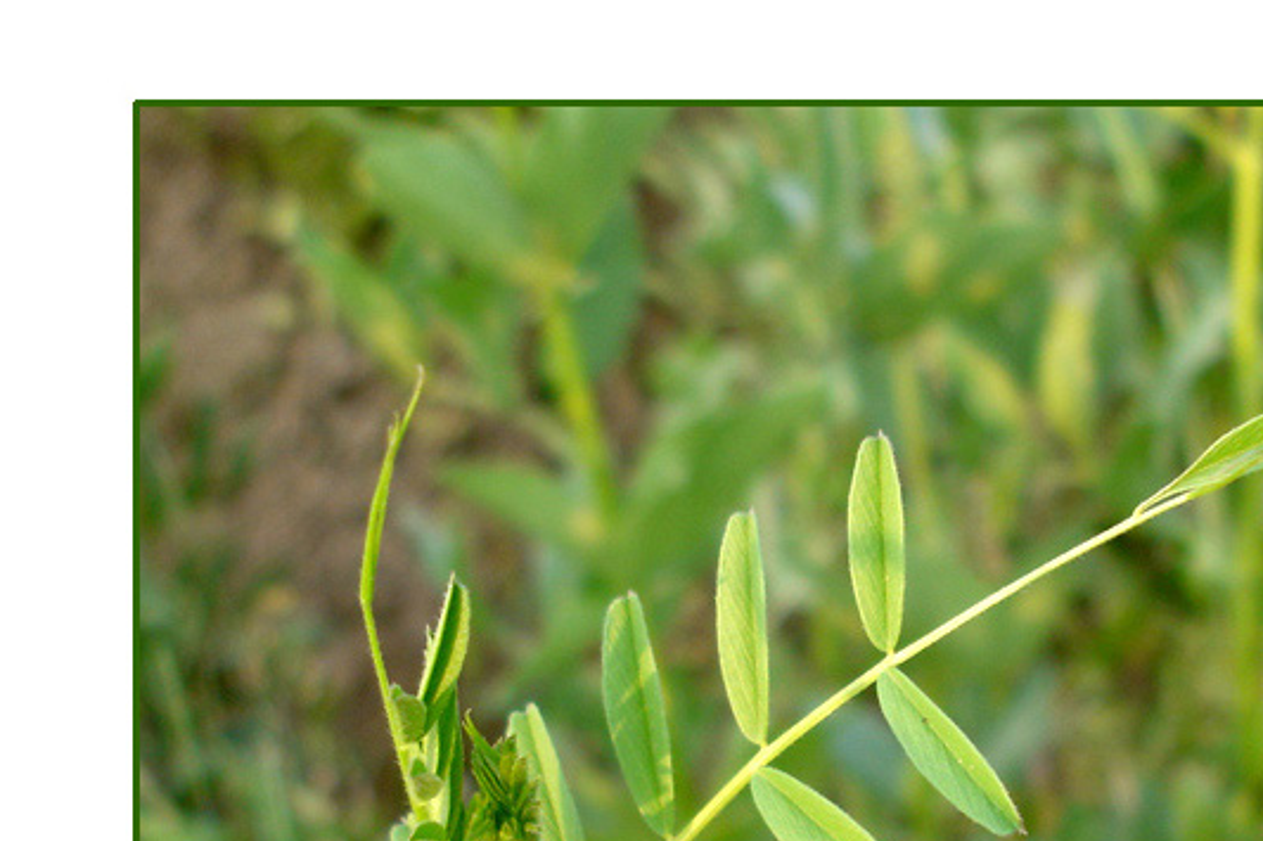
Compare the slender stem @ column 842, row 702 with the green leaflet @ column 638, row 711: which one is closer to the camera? slender stem
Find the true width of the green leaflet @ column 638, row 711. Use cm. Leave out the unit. 0.5
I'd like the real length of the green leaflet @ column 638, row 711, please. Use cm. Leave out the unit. 2.0
